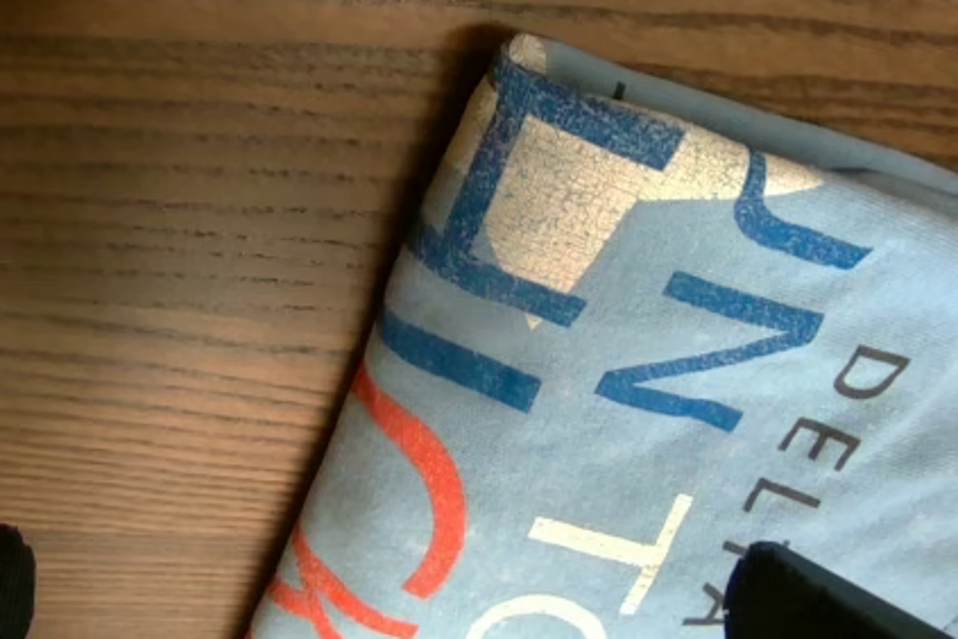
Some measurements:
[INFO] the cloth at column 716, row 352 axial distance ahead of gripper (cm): 5.6
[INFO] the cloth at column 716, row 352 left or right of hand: right
